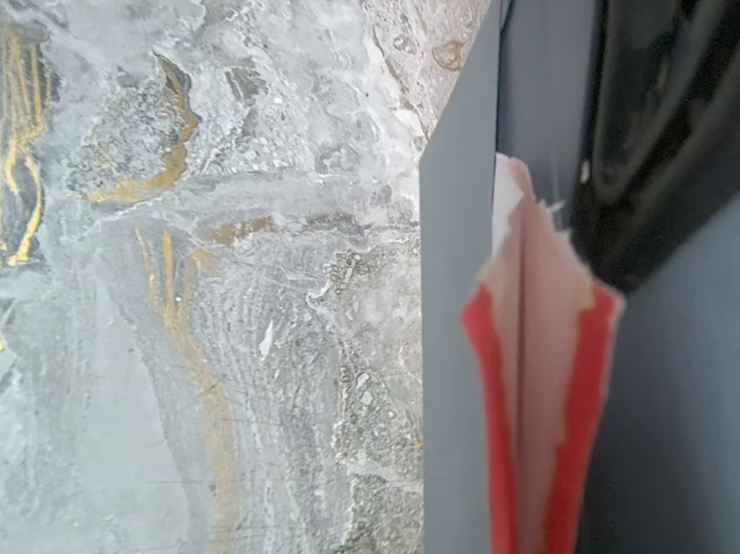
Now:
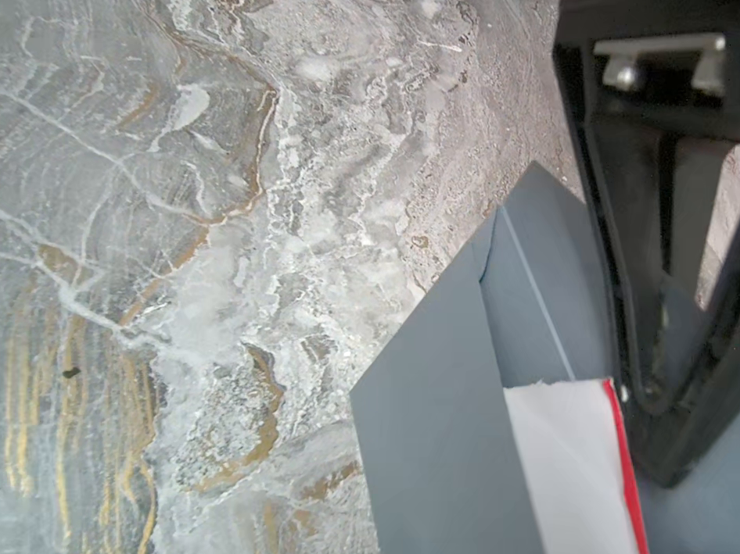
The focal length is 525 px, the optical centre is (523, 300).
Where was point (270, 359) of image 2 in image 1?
[186, 81]
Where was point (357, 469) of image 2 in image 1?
[269, 225]
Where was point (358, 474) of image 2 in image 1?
[270, 231]
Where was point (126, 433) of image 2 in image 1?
[10, 118]
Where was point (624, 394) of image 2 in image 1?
moved
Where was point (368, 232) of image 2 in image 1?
out of view
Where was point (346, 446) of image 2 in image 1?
[262, 200]
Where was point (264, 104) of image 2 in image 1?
out of view
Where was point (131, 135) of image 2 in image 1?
out of view
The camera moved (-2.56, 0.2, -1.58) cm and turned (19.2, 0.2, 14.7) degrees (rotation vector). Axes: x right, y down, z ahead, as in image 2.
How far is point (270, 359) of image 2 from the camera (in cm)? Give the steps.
Match in image 1: (186, 81)
Lens distortion: small, but non-square pixels can throw off triangulation
Depth ≈ 21.0 cm
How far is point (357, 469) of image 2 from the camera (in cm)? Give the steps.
Match in image 1: (269, 225)
Lens distortion: small, but non-square pixels can throw off triangulation
Depth ≈ 20.6 cm
